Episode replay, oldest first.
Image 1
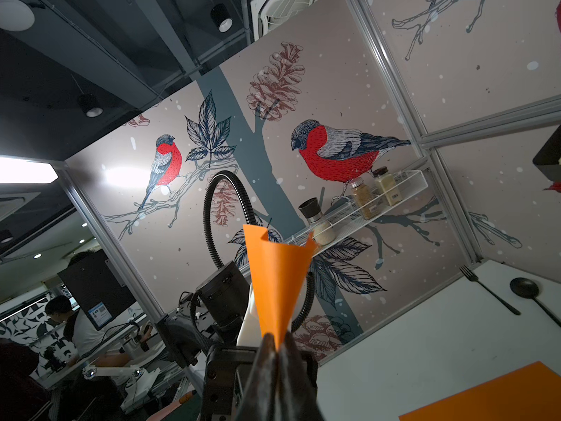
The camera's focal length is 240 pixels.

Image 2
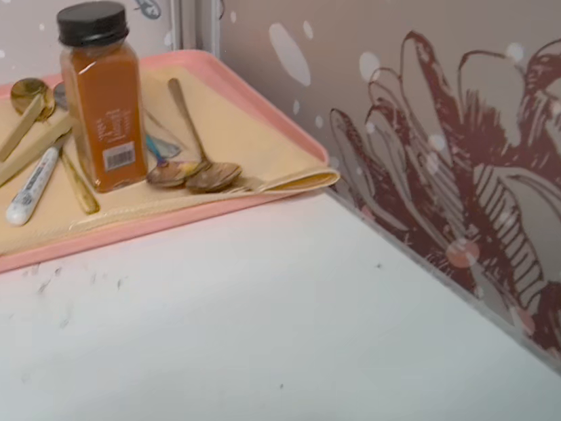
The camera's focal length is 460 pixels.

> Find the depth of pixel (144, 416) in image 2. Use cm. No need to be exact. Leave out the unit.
19
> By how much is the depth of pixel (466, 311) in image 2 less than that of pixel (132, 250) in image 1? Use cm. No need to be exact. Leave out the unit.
51
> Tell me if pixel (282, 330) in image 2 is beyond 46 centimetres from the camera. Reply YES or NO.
NO.
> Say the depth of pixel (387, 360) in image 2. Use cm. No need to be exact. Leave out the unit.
23
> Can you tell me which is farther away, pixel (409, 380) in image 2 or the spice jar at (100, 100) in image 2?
spice jar at (100, 100) in image 2
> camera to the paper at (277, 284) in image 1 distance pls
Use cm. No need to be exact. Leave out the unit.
8
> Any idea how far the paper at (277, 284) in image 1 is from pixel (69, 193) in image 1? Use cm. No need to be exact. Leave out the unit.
89
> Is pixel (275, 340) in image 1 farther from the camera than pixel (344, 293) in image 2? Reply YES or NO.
NO.
